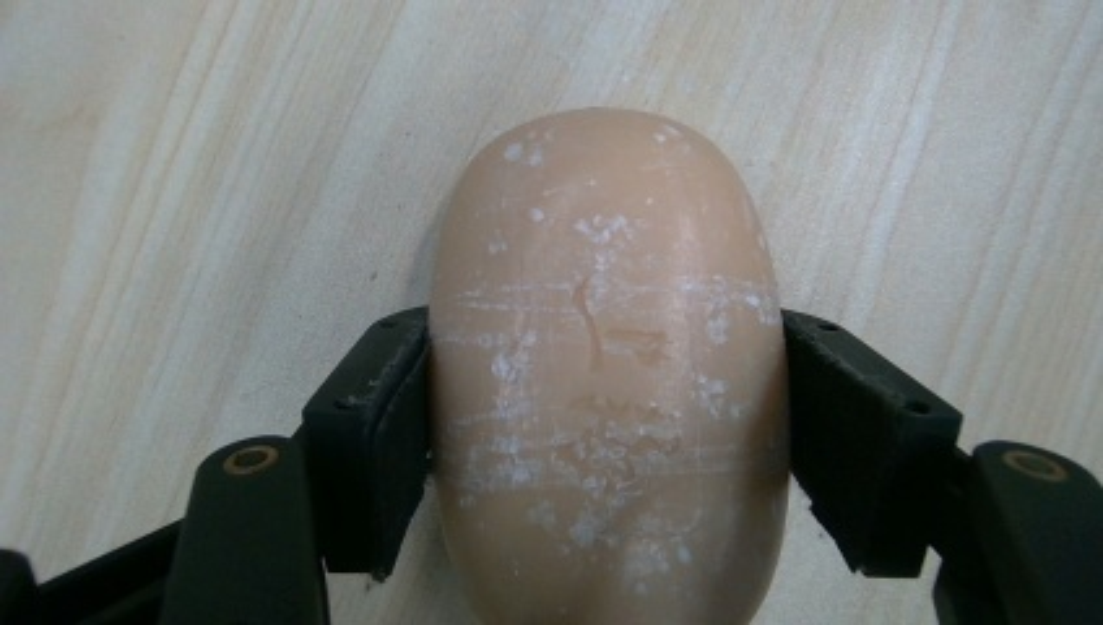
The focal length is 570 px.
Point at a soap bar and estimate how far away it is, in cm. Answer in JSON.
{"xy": [610, 425], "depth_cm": 7.0}
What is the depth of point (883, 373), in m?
0.074
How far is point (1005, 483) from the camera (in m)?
0.060
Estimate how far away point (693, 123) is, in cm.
11.3
